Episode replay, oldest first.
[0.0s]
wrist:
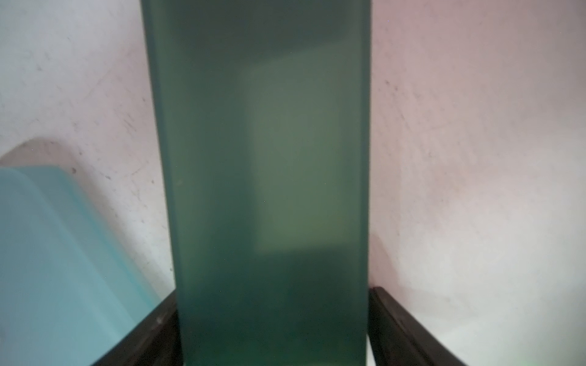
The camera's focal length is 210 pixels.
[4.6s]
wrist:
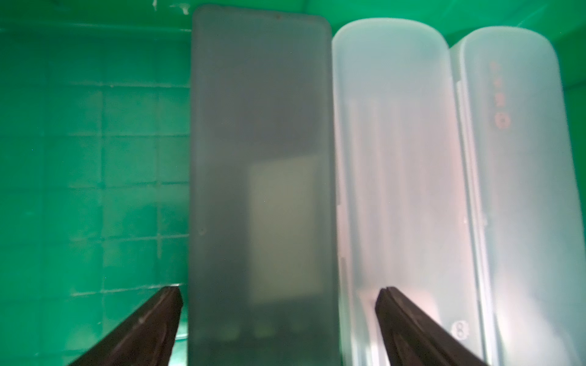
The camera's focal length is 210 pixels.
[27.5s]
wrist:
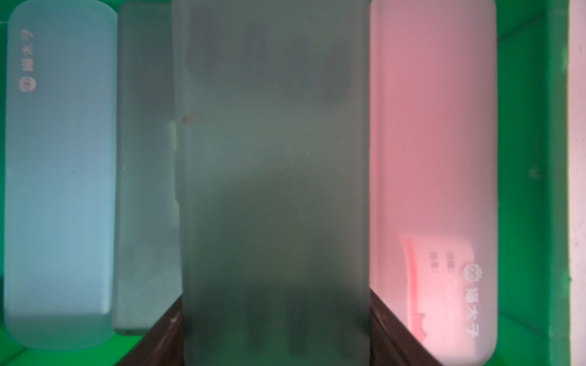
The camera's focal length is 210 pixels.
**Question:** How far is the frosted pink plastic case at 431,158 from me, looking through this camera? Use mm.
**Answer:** 127 mm

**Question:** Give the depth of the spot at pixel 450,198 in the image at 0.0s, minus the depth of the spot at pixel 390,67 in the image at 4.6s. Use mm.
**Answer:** -25 mm

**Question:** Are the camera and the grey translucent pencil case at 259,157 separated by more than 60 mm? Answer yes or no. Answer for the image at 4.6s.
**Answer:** yes

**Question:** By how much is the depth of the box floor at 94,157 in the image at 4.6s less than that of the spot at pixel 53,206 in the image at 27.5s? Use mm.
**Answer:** 28 mm

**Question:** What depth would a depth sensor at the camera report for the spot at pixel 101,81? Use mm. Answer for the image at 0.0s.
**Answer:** 91 mm

